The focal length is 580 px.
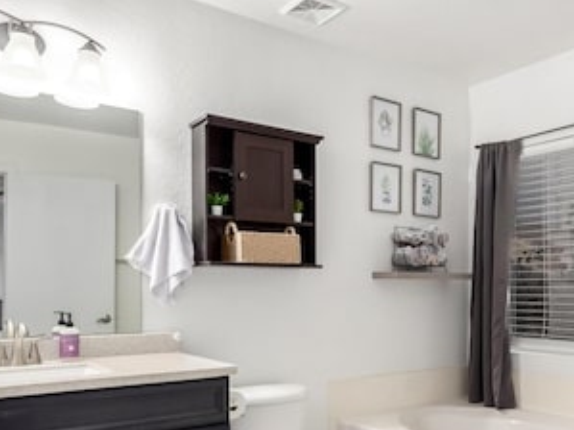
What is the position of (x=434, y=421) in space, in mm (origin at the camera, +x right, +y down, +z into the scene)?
(849, 1183, 3137)

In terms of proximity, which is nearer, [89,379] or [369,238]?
[89,379]

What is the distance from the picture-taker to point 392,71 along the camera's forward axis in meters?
3.48

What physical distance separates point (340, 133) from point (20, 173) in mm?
1607

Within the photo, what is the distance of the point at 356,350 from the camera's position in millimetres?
3167

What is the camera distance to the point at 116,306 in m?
2.51

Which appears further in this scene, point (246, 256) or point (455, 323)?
point (455, 323)

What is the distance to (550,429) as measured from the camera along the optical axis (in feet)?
9.23

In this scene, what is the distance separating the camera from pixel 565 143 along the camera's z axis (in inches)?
125

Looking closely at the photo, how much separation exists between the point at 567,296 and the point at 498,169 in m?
0.85

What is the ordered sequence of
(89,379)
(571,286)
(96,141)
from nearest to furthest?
1. (89,379)
2. (96,141)
3. (571,286)

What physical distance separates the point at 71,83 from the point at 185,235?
2.44 ft

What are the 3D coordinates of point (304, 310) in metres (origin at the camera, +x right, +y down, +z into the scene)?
(0.10, 0.51, 3.02)

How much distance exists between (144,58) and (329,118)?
1.00 metres

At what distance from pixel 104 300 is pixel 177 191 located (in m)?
0.59

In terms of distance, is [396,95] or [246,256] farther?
[396,95]

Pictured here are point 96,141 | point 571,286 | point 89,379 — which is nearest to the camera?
point 89,379

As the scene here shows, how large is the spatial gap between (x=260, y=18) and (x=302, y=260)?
121 cm

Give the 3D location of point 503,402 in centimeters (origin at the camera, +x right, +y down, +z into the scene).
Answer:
(127, 109, 316)

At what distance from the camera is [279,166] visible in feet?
9.34

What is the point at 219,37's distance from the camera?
2932 mm

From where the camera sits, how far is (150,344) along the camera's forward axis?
2530 millimetres

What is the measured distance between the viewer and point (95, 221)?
2.54m
